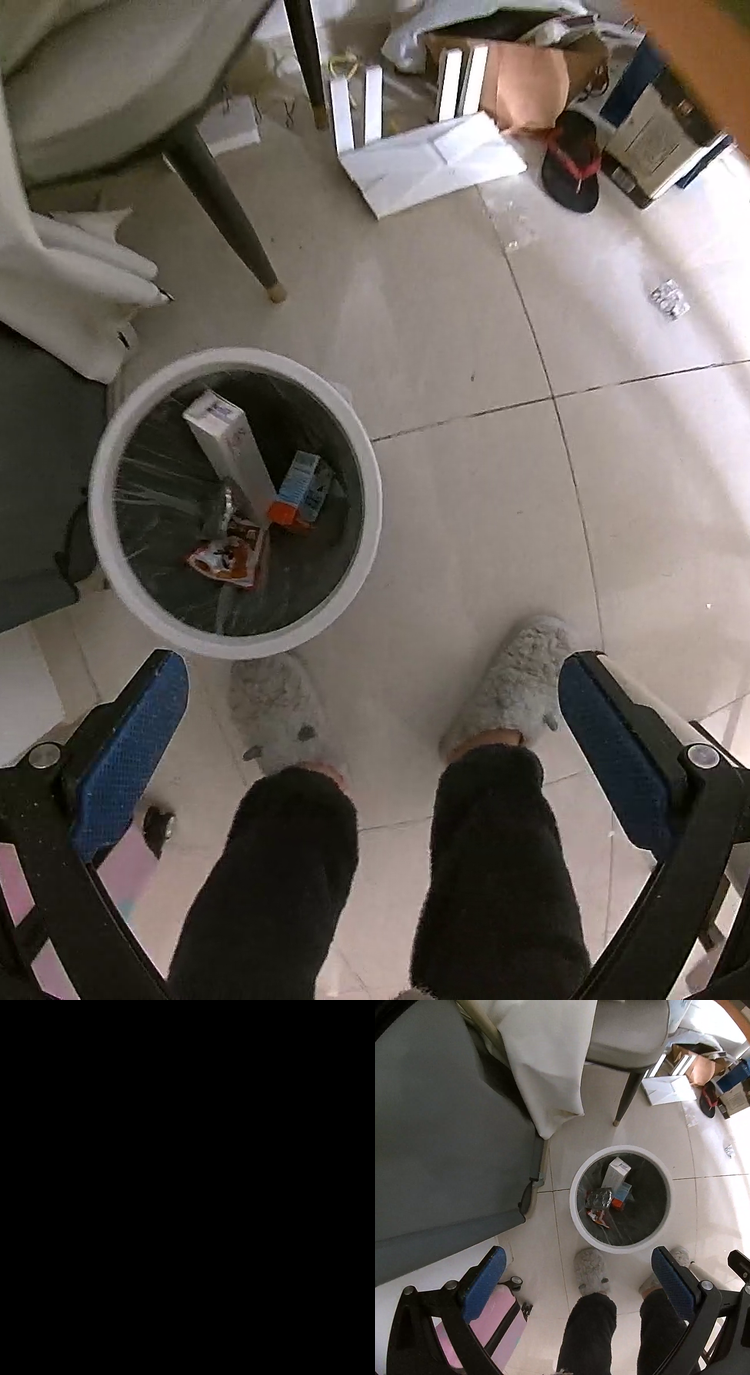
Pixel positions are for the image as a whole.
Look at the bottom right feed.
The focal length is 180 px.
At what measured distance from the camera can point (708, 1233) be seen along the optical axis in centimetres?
56.5

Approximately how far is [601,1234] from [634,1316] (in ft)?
1.849

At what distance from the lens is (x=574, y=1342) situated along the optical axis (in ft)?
1.063

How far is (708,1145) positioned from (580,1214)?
2.206 feet

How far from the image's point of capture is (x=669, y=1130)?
600mm

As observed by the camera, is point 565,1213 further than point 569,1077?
Yes

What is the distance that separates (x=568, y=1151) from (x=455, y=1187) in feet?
1.549

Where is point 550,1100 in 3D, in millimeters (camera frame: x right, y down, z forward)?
(-34, -222, 410)

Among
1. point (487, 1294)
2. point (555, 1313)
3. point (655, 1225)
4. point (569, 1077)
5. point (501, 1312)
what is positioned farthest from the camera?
point (555, 1313)

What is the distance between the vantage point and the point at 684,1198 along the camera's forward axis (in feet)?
1.938

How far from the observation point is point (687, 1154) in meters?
0.587

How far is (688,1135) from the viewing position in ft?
1.918

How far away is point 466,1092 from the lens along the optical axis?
0.222m

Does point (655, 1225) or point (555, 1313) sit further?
point (555, 1313)

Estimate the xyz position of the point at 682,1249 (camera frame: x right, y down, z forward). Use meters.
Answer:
(0.503, 0.263, 0.581)

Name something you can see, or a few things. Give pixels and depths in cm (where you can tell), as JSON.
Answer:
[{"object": "tall white carton", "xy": [615, 1171], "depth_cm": 40.9}, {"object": "white cloth", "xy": [545, 1067], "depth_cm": 26.3}, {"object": "pink suitcase", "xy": [501, 1320], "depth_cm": 46.3}, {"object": "round white bin", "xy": [621, 1249], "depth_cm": 37.8}, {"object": "grey mattress", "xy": [432, 1130]}, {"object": "silver foil pack", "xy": [599, 1197], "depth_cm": 49.6}]

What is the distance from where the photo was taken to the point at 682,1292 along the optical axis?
0.194 feet

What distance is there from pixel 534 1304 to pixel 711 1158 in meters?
1.067
